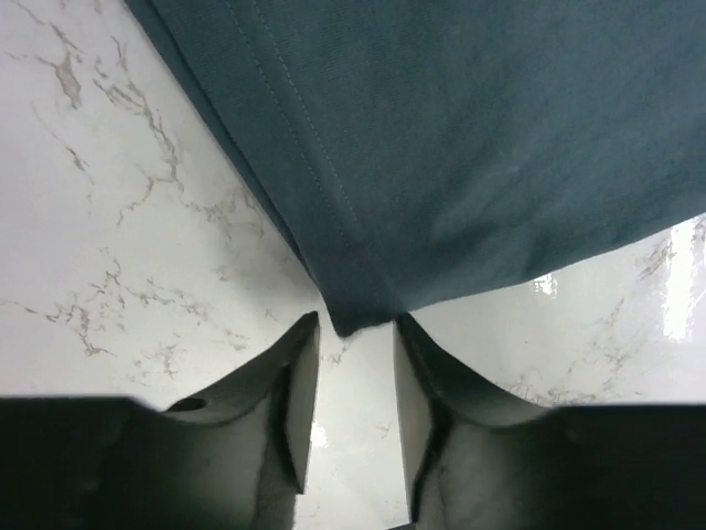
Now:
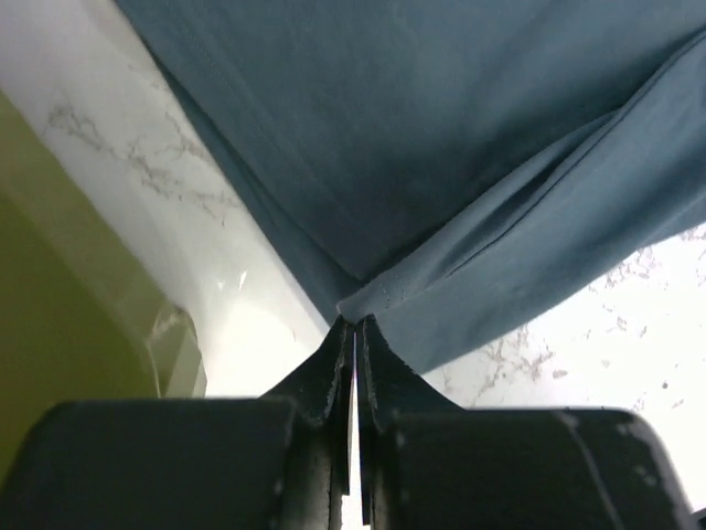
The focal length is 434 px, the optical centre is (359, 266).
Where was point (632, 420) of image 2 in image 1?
on the gripper
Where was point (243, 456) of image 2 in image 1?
on the gripper
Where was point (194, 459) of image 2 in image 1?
on the gripper
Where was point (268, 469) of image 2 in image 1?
on the gripper
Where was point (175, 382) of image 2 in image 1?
out of view
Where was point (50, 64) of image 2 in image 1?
out of view
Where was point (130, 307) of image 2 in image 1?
out of view
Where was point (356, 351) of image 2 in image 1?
on the gripper
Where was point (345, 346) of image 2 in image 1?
on the gripper
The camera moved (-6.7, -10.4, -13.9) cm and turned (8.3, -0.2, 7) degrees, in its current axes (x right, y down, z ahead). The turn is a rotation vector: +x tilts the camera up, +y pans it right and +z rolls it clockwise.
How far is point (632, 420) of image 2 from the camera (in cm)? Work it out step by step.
In image 1: it moves with the camera, so can't triangulate
Depth by eye ≈ 3.3 cm
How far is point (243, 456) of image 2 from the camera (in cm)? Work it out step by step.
In image 1: it moves with the camera, so can't triangulate
Depth by eye ≈ 3.1 cm
